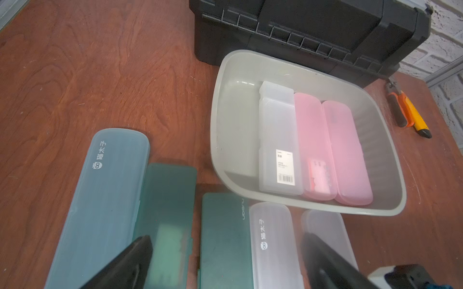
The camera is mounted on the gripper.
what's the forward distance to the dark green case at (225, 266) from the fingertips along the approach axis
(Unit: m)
Approximately 0.06 m.
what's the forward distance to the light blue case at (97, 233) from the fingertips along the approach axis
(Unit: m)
Approximately 0.07 m.
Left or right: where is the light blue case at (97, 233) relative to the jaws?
Left for the light blue case at (97, 233).
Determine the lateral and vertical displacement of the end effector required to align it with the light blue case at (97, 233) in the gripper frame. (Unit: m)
Move the gripper 0.16 m left and 0.08 m down.
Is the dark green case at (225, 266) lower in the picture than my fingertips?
Yes.
